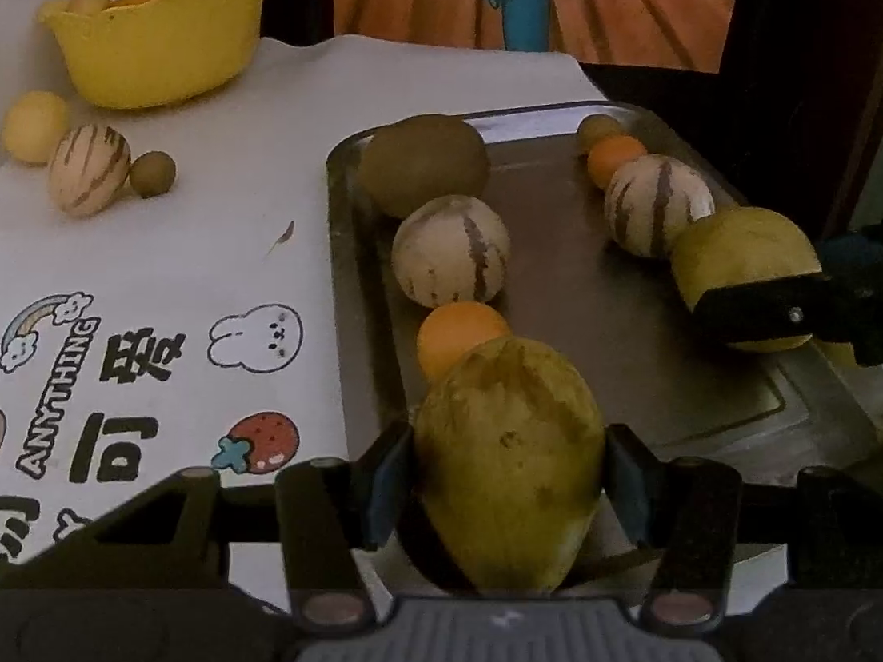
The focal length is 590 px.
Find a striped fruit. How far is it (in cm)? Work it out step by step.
Location: (655, 198)
Edges: (614, 240), (690, 167)
Size in the image = √((690 - 614)² + (240 - 167)²) = 105 px
True size ≈ 4.7 cm
Depth = focal length · true size / size in the image = 590 · 4.7 / 105 = 26.4 cm
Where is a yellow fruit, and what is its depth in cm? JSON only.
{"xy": [735, 245], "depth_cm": 19.6}
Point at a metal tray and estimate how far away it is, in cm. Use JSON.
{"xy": [780, 415], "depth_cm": 19.9}
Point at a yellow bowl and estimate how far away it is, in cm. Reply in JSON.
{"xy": [184, 43], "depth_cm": 35.5}
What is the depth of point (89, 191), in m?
0.261
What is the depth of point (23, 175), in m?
0.307
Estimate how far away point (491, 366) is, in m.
0.135
